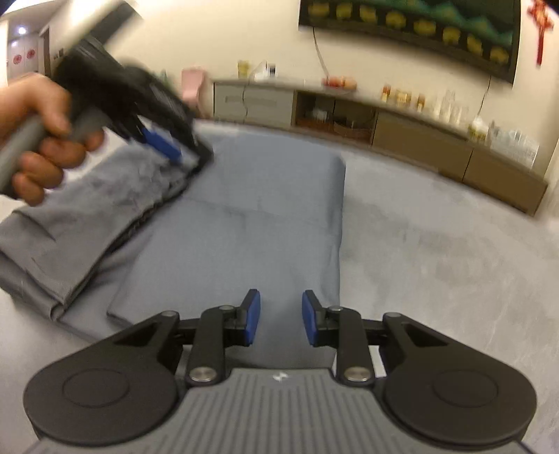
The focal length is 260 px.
Does the spot at [363, 166] lie beyond 20 cm of the camera? (yes/no)
yes

Judging from the image, how far is the spot at [317, 66] from the spot at [363, 166]? (Unit: centimeters) Just the number.
153

Distance of the spot at [317, 66] from the lens? (Unit: centimeters) Just the number.
150

Work out how far the spot at [285, 127] is from the camera's viewpoint. (Unit: centimeters) Just the number.
154

I want to know how far the spot at [433, 157] is from the spot at [407, 158]. (Unit: centimeters) Just the number.
16

dist the spot at [359, 182] to the spot at [285, 127]? (Unit: centimeters) Just the number.
133

What distance separates the spot at [359, 182] from the camera? (Unit: centimeters) Just the number.
37

